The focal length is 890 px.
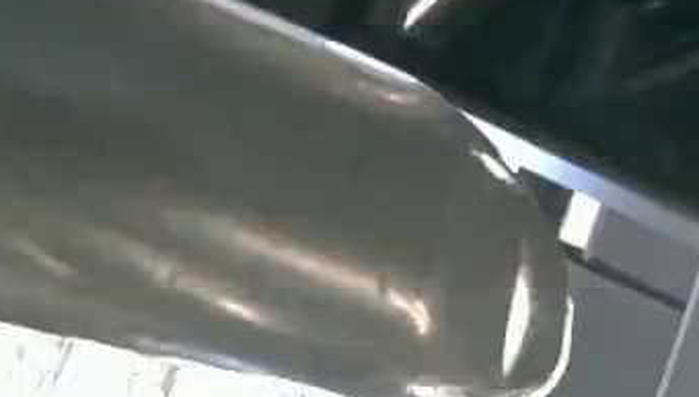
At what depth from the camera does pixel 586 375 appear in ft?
9.187

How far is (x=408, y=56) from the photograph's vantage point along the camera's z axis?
1.427 feet

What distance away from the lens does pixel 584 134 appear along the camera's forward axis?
45.4 centimetres

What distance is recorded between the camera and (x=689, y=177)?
0.466m

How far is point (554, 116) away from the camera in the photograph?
451 mm

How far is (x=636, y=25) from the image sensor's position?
46.5 cm

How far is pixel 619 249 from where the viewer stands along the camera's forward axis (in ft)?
9.831
